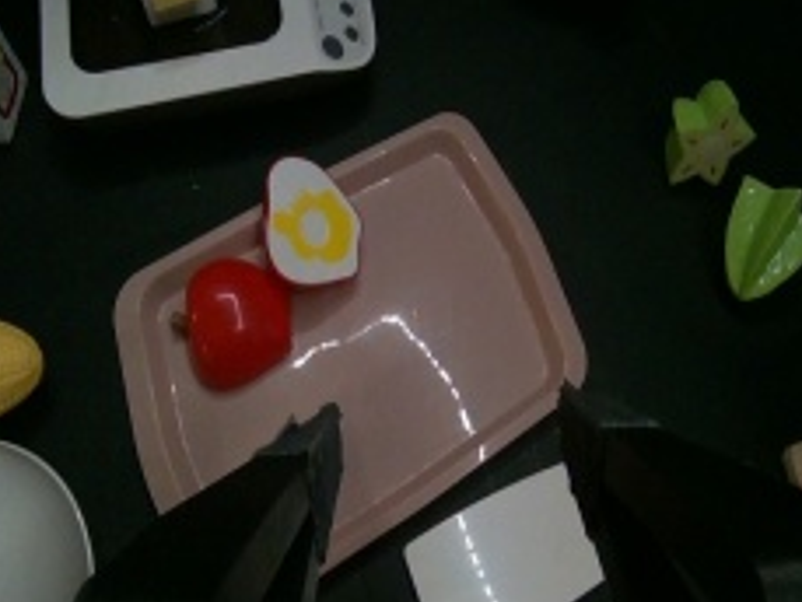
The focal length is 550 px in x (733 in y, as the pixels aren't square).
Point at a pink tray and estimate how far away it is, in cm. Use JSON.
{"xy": [457, 334], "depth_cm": 31.6}
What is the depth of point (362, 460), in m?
0.290
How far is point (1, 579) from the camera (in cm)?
20.7
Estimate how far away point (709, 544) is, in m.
0.082
